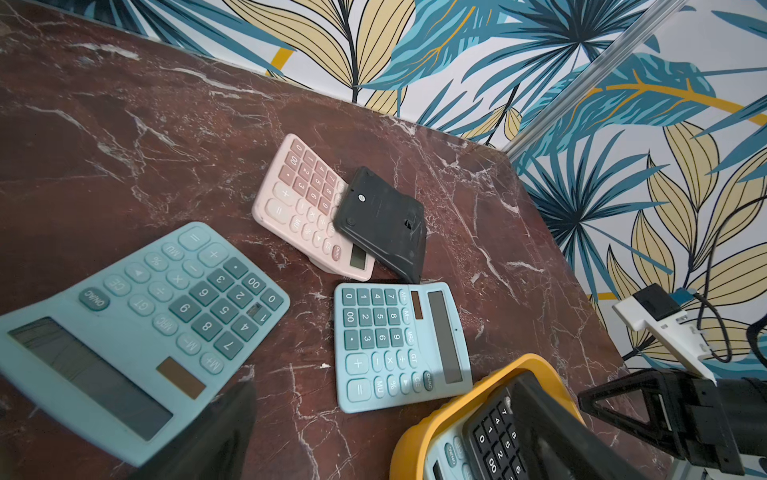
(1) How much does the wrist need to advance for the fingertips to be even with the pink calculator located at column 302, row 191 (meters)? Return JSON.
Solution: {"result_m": 0.215}
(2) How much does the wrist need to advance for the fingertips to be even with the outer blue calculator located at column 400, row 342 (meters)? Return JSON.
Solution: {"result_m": 0.151}
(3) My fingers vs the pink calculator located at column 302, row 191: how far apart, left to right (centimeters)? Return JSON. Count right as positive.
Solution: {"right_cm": -8.6}
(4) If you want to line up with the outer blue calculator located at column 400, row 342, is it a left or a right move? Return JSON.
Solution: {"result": "right"}
